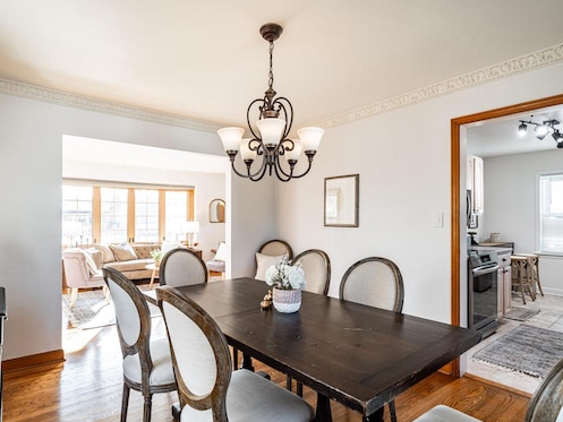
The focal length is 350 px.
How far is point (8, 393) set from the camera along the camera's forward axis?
2394 millimetres

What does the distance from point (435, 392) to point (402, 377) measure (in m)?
1.79

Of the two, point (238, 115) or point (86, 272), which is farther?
point (86, 272)

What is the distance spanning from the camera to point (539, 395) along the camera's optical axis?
95 cm

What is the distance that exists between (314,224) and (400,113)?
152 centimetres

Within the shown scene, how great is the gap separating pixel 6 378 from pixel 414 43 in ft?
12.6

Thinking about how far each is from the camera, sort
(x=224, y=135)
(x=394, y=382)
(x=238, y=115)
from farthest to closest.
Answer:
(x=238, y=115), (x=224, y=135), (x=394, y=382)

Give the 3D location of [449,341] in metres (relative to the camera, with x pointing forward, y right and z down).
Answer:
(1.56, 0.73, 0.57)

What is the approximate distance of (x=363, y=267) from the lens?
2.47 meters

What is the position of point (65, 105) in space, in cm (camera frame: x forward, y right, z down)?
(301, -192, -93)

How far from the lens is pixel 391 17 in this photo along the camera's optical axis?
1.96 meters

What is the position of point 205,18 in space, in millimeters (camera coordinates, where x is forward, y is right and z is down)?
(1921, -421, -1056)

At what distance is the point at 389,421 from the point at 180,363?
1.55 m

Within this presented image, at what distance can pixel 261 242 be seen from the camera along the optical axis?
4.50 m

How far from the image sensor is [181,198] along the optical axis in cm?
811

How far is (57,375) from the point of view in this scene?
2706mm

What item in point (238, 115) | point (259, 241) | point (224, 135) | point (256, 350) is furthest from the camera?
point (259, 241)

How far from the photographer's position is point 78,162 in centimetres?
666

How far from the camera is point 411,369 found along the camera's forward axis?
1.28 meters

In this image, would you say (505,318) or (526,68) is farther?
(505,318)

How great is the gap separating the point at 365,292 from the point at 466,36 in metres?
1.71

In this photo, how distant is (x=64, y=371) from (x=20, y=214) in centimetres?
135

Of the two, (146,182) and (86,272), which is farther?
(146,182)
